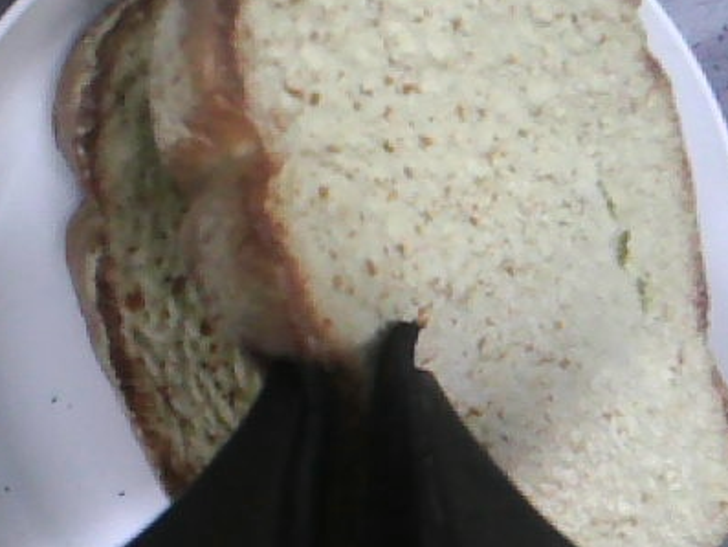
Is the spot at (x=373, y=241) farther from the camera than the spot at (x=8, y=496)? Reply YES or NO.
NO
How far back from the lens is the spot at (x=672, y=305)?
0.159 metres
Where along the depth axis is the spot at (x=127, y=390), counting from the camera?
0.151 metres
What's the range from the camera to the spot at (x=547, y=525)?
0.083 metres
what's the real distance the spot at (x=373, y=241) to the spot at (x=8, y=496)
0.085 metres
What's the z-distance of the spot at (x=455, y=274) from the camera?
0.134 metres
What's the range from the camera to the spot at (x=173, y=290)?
0.147 metres
